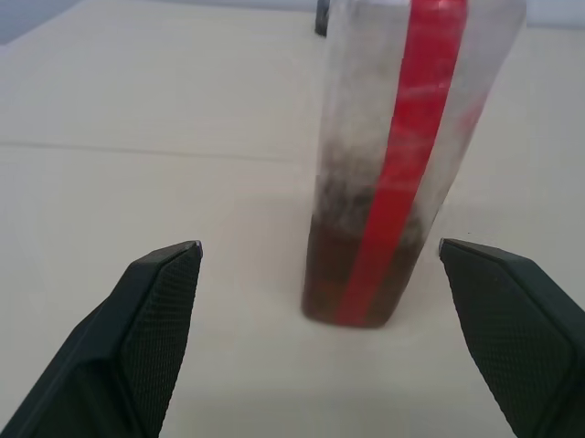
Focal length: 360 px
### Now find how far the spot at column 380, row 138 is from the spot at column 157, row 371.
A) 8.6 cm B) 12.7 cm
A) 8.6 cm

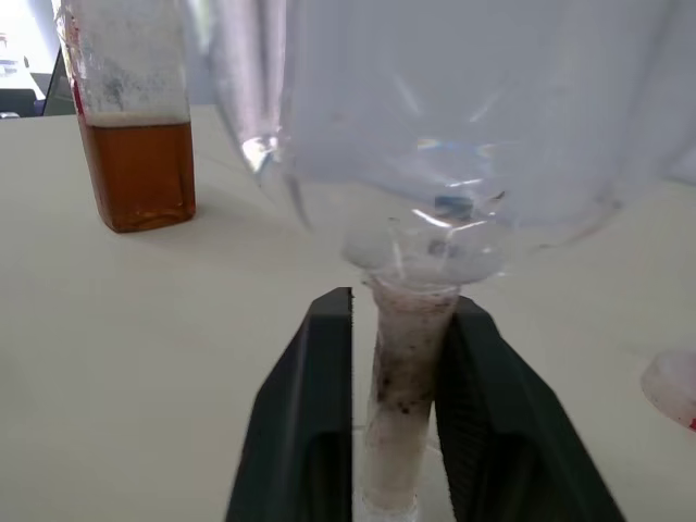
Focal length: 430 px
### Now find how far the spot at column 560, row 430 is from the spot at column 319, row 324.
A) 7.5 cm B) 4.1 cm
B) 4.1 cm

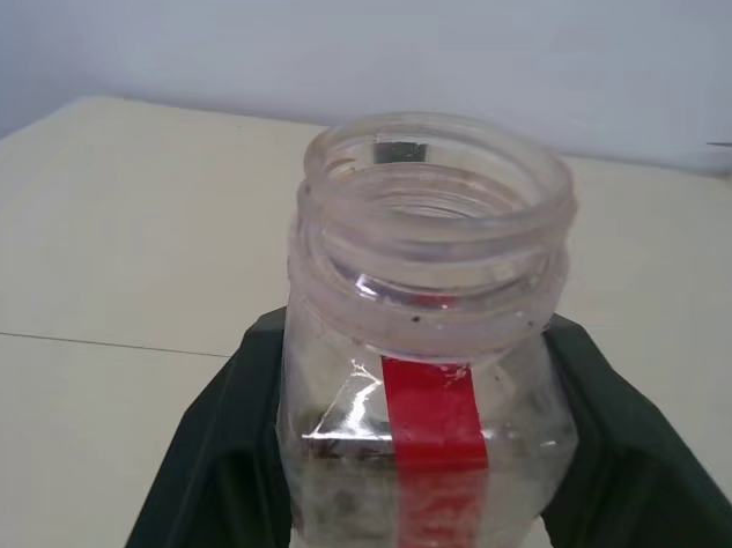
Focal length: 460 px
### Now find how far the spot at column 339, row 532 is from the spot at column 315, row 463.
1.4 cm

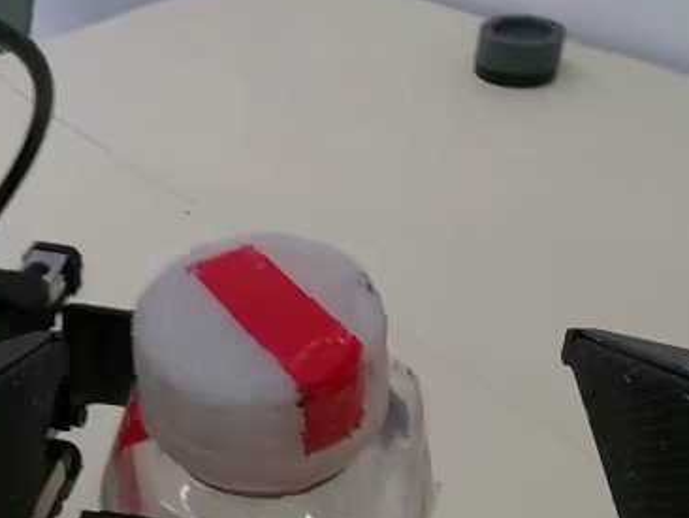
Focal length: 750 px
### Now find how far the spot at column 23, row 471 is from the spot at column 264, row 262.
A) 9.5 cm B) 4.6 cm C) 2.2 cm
B) 4.6 cm

